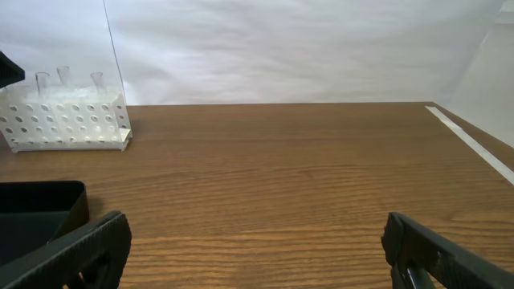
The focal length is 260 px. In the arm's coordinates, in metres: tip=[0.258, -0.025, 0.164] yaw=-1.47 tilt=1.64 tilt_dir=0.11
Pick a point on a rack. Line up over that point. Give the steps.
Rack: pixel (65, 120)
Spot straight below the gripper: below the image
Gap right in the image ≈ -0.313 m
Gap up in the image ≈ 0.275 m
Image right, in the arm's axes = (cos(yaw), sin(yaw)) = (cos(-1.47), sin(-1.47)) = (0.101, -0.995)
Image up, in the arm's axes = (-sin(yaw), cos(yaw)) = (0.995, 0.101)
Move = gap right · image right + gap up · image up = -0.313 · (0.101, -0.995) + 0.275 · (0.995, 0.101) = (0.242, 0.339) m
Target = tip + move = (0.258, -0.025) + (0.242, 0.339) = (0.500, 0.314) m
Length of the move = √(0.242² + 0.339²) = 0.417 m
Lined up before the move (within 0.02 m)? 0.417 ≥ 0.02, so no
